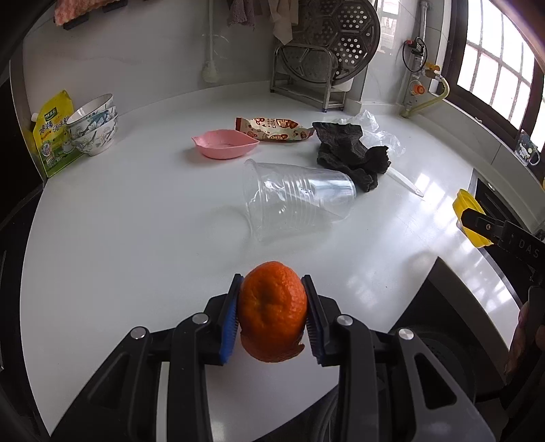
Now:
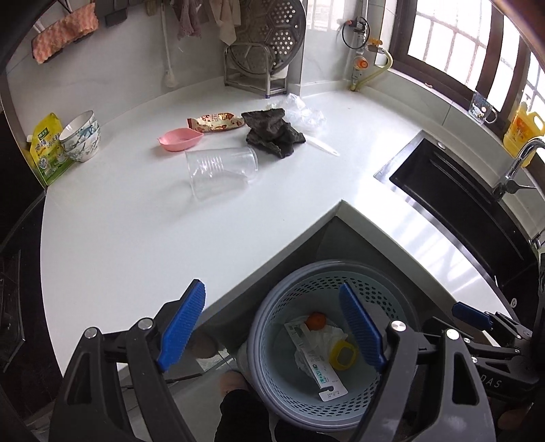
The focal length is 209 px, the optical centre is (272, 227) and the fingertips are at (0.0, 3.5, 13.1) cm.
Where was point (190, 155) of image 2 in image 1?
[262, 169]
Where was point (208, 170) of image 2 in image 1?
[286, 196]
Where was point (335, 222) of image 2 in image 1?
[426, 286]
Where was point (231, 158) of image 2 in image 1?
[324, 184]
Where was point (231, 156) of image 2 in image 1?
[322, 180]
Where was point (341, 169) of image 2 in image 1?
[429, 214]
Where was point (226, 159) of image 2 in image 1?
[317, 183]
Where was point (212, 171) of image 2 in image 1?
[288, 199]
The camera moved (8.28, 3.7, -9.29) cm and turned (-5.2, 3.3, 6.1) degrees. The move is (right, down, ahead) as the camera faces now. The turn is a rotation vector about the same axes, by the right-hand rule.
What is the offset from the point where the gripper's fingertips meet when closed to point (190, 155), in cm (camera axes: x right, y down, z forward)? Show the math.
Match in image 1: (262, 169)
Lens distortion: too large to triangulate
Depth by eye ≈ 23.7 cm
Right of the camera ≈ -10.3 cm
Down from the camera ≈ -9.0 cm
Offset = (right, down, depth) - fingertips = (-10.3, -9.0, 23.7) - (0.0, 3.5, 13.1) = (-10.3, -12.5, 10.6) cm
Is that point where the fingertips would close? no
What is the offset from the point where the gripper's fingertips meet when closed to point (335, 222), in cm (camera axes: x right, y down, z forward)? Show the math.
Match in image 1: (426, 286)
Lens distortion: too large to triangulate
Depth by eye ≈ 34.8 cm
Right of the camera ≈ 10.8 cm
Down from the camera ≈ -0.9 cm
Offset = (right, down, depth) - fingertips = (10.8, -0.9, 34.8) - (0.0, 3.5, 13.1) = (10.8, -4.4, 21.7) cm
Is that point where the fingertips would close? no
